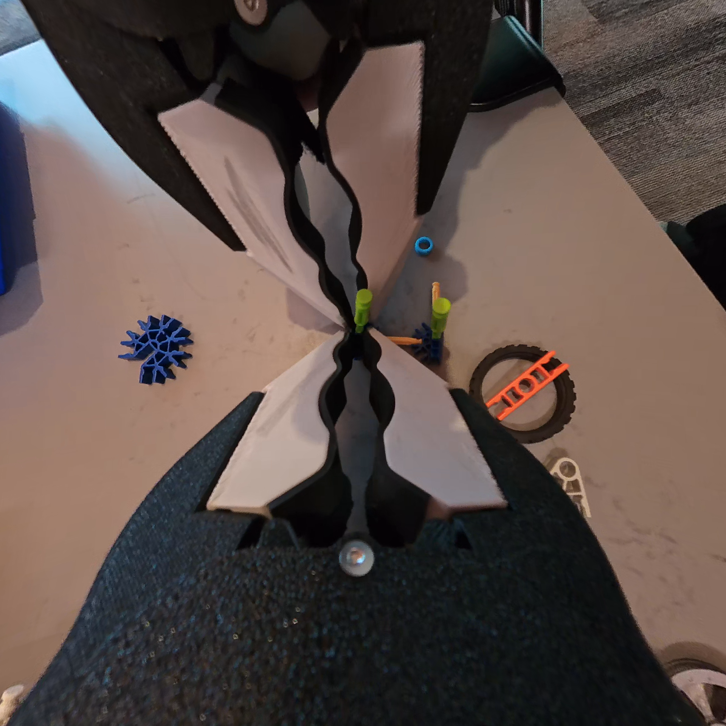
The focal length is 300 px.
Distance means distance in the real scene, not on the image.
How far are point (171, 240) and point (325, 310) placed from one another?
0.125 metres

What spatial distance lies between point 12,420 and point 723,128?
1.728m

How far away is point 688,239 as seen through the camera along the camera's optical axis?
25.8 cm

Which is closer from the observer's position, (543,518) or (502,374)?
(543,518)

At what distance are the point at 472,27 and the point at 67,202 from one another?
258mm

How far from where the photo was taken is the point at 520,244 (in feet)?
0.531

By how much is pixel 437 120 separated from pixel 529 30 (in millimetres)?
240

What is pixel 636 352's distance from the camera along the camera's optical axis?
0.469 ft

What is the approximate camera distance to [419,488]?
0.066m

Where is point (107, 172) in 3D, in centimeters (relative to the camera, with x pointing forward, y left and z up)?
(20.2, 17.0, 12.6)

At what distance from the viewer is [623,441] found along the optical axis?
134 millimetres

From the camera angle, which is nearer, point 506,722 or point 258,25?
point 506,722

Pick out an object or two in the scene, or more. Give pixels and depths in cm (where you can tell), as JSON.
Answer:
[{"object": "white connector", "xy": [570, 483]}, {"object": "grey table", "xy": [550, 235], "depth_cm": 16.1}, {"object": "black tyre", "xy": [565, 412], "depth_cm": 13.3}, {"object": "upright green peg", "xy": [362, 310], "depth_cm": 12.4}, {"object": "large blue snowflake connector", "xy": [157, 349], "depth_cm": 16.0}, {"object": "orange connector", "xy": [526, 385], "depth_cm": 14.4}]

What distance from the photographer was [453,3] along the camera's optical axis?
6.1 cm

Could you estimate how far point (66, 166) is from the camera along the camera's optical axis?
20.7 centimetres

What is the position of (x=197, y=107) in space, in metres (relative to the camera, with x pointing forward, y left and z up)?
(0.072, 0.039, 0.060)

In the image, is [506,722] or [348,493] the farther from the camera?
[348,493]

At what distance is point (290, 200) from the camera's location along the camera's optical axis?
9.1cm
